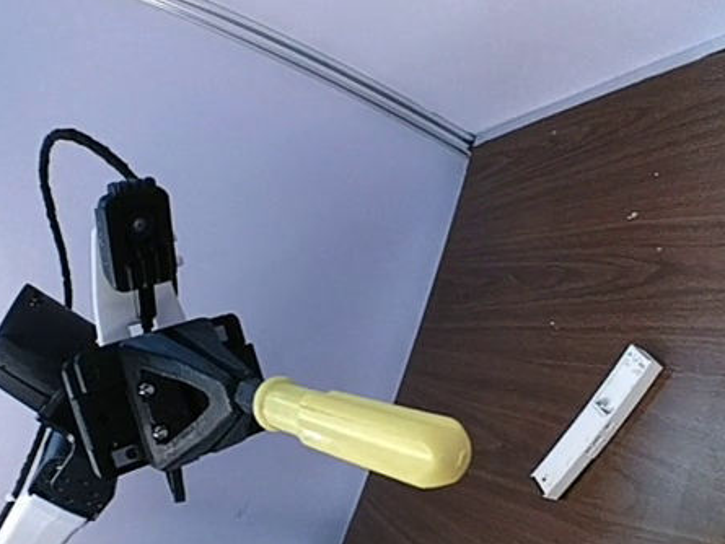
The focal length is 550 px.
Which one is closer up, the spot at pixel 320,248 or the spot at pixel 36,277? The spot at pixel 36,277.
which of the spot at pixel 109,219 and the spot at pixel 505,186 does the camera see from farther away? The spot at pixel 505,186.
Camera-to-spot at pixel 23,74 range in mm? 649 mm.
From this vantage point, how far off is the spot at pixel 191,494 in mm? 711 mm.
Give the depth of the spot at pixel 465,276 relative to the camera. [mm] 755 mm.
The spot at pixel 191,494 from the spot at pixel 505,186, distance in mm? 614 mm.
